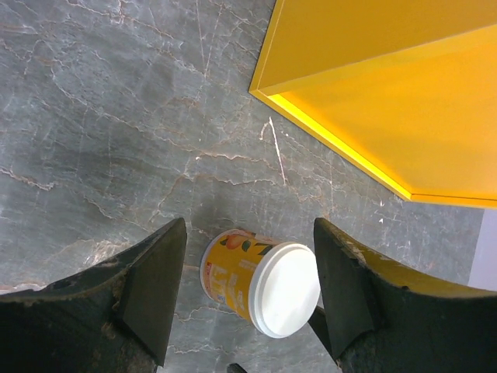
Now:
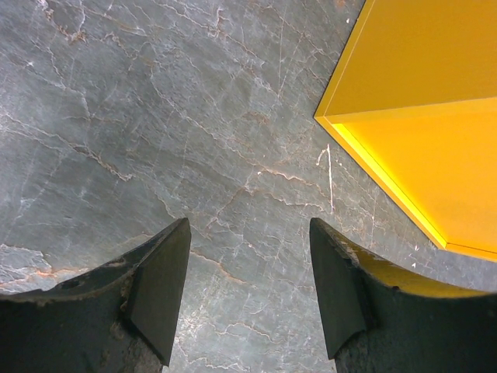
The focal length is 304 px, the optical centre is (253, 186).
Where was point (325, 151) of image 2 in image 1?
[268, 124]
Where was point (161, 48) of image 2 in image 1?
[59, 45]
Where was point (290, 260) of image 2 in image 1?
hidden
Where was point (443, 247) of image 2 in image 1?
[409, 199]
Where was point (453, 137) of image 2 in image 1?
[383, 94]
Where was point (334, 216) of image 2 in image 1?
[288, 187]
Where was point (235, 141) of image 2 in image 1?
[165, 129]
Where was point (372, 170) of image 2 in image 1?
[321, 136]
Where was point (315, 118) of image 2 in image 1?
[250, 92]
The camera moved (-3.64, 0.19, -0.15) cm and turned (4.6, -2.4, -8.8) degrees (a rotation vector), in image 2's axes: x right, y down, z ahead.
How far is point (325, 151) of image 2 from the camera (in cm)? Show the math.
Match in image 1: (268, 124)
Lens distortion: small
With the camera's turn undone = (268, 124) rotated by (-4.6, 2.4, 8.8) degrees = (288, 153)
Parallax in x = 288 - 325 = -37 px
Pixels from centre = 288 - 253 = 35 px
Depth = (focal length * move right - pixels from centre * move ahead) / parallax = (304 * (-3.64) - 35 * (-0.15)) / (-37) = (-1106.56 - (-5.25)) / (-37) = -1101.31 / (-37) = 29.8 cm
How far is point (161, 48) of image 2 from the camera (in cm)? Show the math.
Match in image 1: (59, 45)
Lens distortion: small
With the camera's turn undone = (59, 45) rotated by (-4.6, 2.4, 8.8) degrees = (103, 51)
Parallax in x = 103 - 161 = -58 px
Pixels from centre = 103 - 253 = -150 px
Depth = (focal length * move right - pixels from centre * move ahead) / parallax = (304 * (-3.64) - (-150) * (-0.15)) / (-58) = (-1106.56 - 22.5) / (-58) = -1129.06 / (-58) = 19.5 cm
